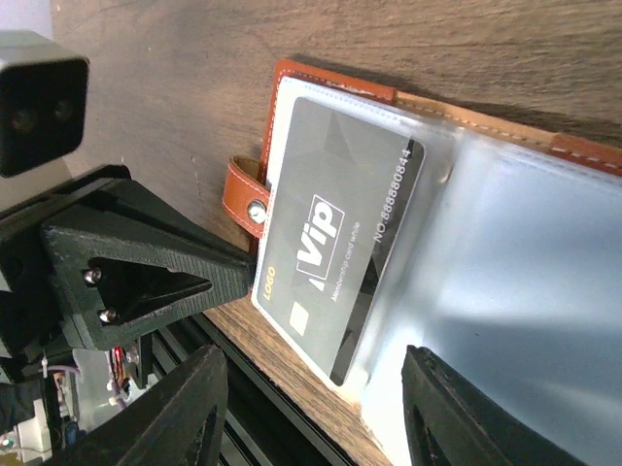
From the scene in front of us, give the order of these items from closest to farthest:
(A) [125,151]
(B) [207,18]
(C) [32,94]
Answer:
1. (C) [32,94]
2. (B) [207,18]
3. (A) [125,151]

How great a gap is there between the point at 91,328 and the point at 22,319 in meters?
0.026

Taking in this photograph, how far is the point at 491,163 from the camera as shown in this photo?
84mm

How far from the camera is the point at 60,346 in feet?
0.570

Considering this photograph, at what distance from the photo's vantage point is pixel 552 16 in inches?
3.12

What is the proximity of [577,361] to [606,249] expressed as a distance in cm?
2.3

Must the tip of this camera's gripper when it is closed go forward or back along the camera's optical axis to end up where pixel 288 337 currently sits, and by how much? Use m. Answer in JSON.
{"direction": "forward", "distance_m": 0.054}

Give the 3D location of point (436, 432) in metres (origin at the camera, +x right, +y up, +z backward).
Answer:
(0.023, -0.036, -0.069)

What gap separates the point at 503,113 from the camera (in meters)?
0.089

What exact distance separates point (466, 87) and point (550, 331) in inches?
2.37

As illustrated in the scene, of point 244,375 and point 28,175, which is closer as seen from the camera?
point 28,175

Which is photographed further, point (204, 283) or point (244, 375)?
point (244, 375)

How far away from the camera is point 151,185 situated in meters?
0.275

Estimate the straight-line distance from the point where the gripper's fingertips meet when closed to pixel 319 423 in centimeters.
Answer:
7.8

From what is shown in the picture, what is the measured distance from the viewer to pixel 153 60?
0.245 metres

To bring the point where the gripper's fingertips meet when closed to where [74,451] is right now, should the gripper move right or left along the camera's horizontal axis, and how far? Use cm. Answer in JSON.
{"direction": "left", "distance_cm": 3.4}

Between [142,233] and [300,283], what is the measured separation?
0.071m

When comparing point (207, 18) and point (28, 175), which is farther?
point (207, 18)

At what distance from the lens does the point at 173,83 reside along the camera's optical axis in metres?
0.225

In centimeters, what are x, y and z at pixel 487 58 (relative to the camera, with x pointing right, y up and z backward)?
(4.3, 4.2, -9.0)

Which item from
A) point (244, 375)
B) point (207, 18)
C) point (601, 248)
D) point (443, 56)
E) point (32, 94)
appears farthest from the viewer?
point (244, 375)

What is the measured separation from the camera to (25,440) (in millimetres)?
1080

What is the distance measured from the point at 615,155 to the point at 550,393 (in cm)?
4.9

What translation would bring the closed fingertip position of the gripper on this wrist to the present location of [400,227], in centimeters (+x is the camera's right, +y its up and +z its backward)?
(2.3, 3.6, -0.7)

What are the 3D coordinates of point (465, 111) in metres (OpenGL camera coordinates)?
(0.038, 0.030, -0.093)

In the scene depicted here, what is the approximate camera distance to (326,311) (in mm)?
129

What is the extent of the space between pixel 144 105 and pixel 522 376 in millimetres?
275
